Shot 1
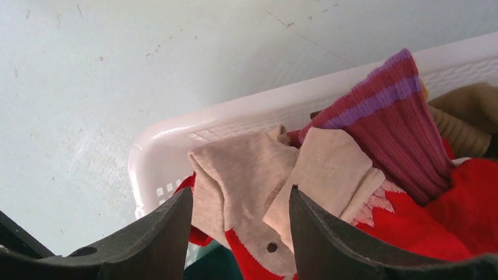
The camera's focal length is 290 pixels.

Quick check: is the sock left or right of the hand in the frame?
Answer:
right
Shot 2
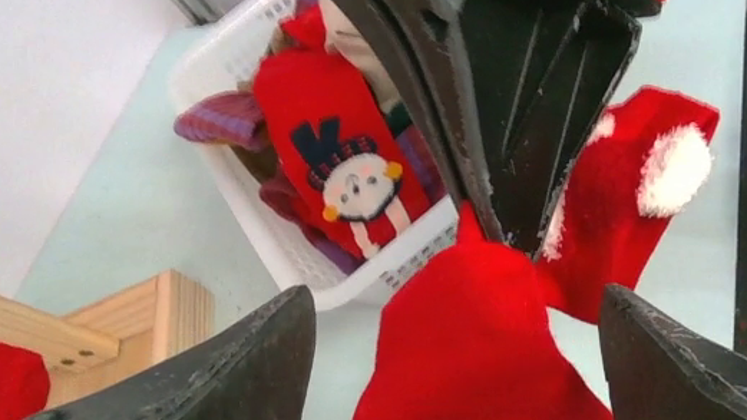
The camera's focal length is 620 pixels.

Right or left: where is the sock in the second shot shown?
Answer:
right
